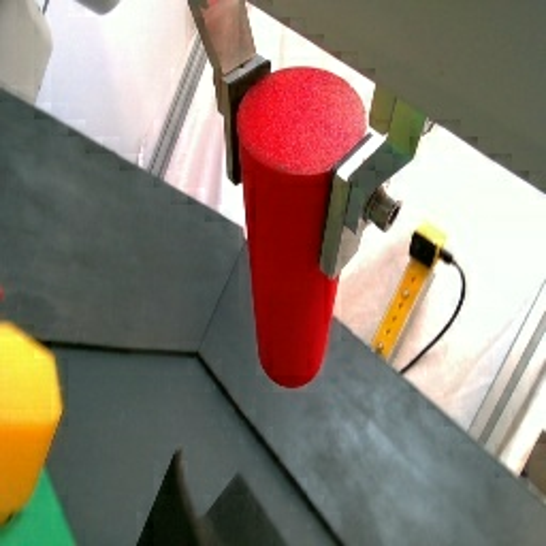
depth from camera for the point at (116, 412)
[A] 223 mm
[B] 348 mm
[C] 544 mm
[B] 348 mm
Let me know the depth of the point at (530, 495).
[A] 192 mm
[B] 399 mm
[B] 399 mm
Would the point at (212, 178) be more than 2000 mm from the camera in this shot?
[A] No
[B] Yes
[A] No
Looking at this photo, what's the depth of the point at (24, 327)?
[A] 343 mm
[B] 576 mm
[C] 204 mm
[A] 343 mm
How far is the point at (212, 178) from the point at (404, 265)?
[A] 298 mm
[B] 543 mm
[B] 543 mm
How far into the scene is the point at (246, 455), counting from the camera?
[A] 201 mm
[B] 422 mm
[B] 422 mm
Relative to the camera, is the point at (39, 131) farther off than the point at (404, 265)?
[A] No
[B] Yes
[A] No
